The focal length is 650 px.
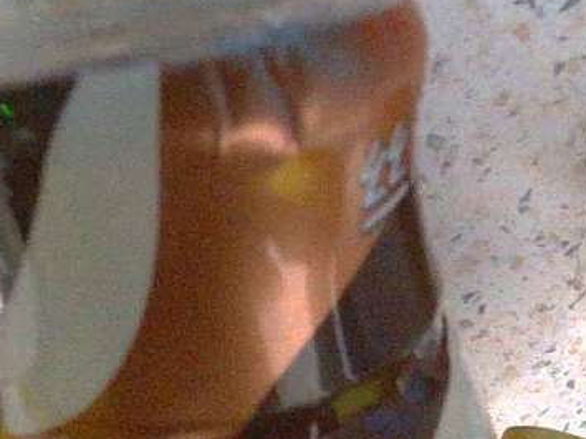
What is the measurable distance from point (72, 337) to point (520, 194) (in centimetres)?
6.8

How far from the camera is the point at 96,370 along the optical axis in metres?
0.069

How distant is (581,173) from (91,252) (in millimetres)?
76

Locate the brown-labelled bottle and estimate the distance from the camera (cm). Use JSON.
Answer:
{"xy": [219, 320], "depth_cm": 6.9}

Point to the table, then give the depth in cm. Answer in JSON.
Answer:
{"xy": [583, 22], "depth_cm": 8.8}

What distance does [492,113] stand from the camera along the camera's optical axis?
0.090m

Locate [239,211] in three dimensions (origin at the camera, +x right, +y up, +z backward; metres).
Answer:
(-0.006, 0.001, -0.066)

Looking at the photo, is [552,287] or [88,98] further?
[552,287]

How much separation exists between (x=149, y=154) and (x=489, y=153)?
52mm

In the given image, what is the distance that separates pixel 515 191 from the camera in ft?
0.325

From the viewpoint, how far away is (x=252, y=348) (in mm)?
71

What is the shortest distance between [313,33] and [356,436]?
46mm

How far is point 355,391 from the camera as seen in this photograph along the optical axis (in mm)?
78

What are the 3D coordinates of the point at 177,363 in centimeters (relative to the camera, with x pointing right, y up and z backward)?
(-1.3, -1.6, -6.9)

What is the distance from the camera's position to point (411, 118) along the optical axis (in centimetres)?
8.2

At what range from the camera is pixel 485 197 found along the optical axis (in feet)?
0.319

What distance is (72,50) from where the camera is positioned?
0.061m
